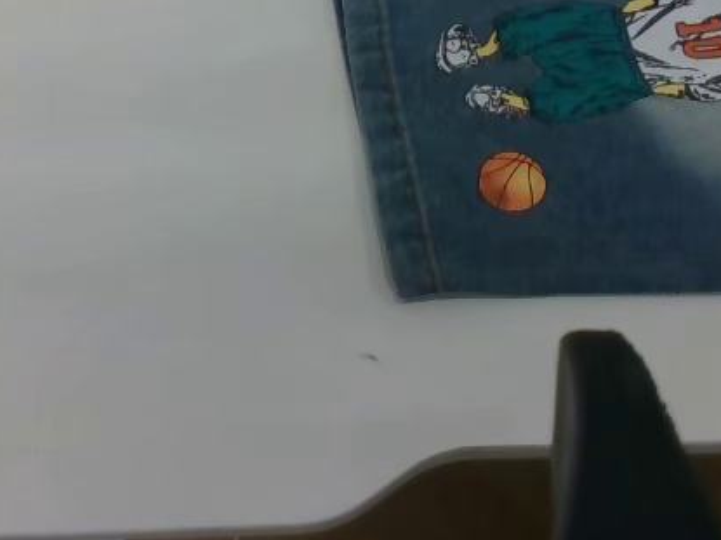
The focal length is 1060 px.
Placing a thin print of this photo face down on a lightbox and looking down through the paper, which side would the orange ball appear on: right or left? Left.
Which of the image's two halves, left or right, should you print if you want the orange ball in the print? Right.
